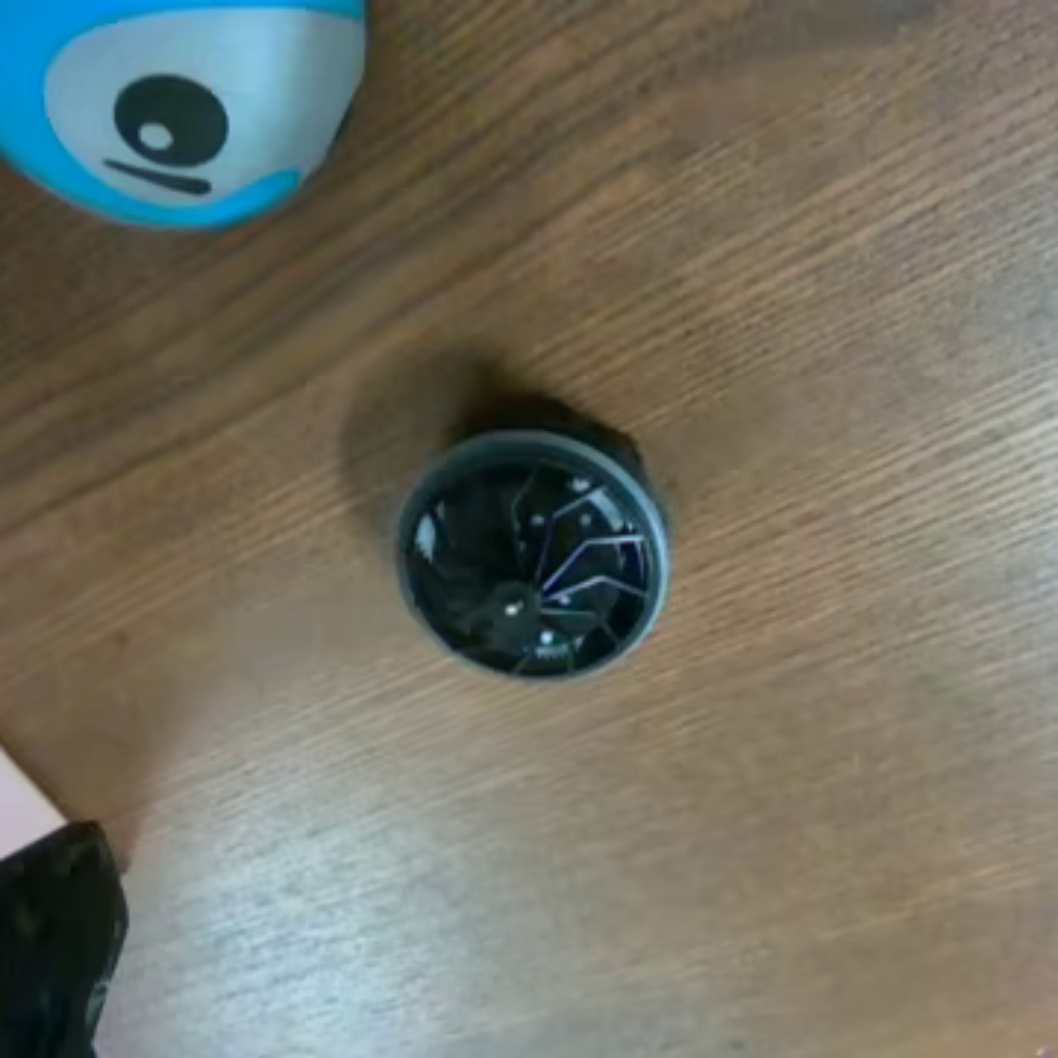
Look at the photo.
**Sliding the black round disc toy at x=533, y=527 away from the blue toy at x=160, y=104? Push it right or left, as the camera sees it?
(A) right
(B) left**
A

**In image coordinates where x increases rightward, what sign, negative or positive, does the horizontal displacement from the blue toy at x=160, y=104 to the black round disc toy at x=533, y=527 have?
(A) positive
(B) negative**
A

